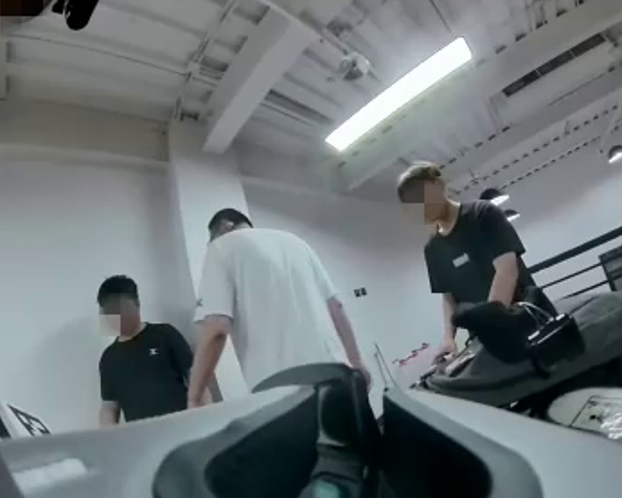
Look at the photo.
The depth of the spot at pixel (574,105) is 7.7ft.
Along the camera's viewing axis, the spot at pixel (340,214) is 9.9ft out.
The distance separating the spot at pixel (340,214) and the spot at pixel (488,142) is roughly 8.2ft.
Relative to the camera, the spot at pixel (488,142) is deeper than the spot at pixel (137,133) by 5.0ft.
